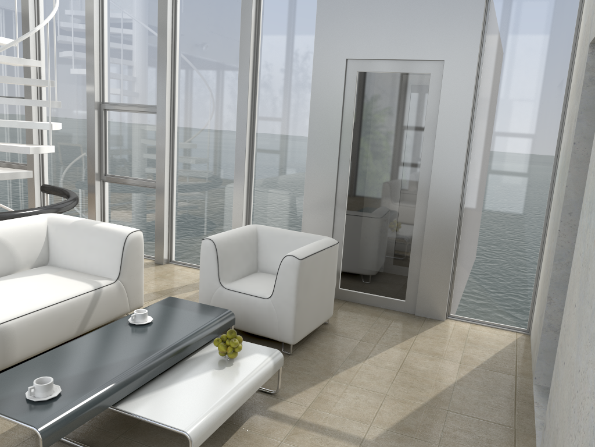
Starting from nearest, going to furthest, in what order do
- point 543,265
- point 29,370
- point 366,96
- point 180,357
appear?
1. point 29,370
2. point 180,357
3. point 543,265
4. point 366,96

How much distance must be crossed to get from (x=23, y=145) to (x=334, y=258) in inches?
115

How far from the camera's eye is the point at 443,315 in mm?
4324

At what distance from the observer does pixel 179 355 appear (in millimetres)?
2670

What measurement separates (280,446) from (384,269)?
7.39ft

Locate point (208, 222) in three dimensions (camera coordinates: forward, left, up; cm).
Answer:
(523, 91, 1)

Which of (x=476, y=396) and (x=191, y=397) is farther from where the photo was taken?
(x=476, y=396)

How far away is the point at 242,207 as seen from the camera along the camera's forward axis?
4.92m

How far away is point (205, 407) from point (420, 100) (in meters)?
2.94

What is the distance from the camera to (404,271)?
4430 millimetres

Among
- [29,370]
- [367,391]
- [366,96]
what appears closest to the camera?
[29,370]

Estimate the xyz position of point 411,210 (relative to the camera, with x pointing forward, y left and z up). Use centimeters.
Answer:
(432, -96, 10)

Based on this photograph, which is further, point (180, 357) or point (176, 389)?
point (180, 357)

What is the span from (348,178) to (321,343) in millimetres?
1496

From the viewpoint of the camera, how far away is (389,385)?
319 cm

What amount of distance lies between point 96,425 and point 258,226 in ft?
6.60

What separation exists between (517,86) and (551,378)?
2.14 metres

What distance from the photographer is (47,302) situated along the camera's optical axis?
3.17m

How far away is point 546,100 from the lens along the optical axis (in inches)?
153

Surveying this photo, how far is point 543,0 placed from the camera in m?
3.79

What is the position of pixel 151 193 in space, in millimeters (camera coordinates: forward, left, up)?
(5461, 1543, 317)

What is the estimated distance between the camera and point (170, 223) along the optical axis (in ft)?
17.7

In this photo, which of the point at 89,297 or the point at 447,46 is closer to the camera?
the point at 89,297
